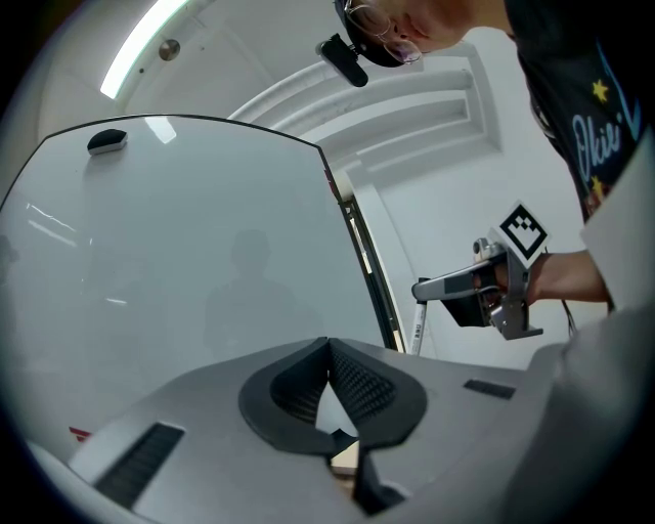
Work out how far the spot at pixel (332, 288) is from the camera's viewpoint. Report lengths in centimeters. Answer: The camera is 34.8 centimeters from the spot at pixel (332, 288).
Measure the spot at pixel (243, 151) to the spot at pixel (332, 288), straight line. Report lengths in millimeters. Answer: ~453 millimeters
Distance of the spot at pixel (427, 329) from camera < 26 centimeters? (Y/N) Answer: N
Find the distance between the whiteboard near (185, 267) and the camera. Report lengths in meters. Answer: The depth is 0.205 meters.
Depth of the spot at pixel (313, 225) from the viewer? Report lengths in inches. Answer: It's roughly 15.4 inches from the lens.
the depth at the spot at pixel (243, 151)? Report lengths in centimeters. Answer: 35.9 centimeters, roughly.
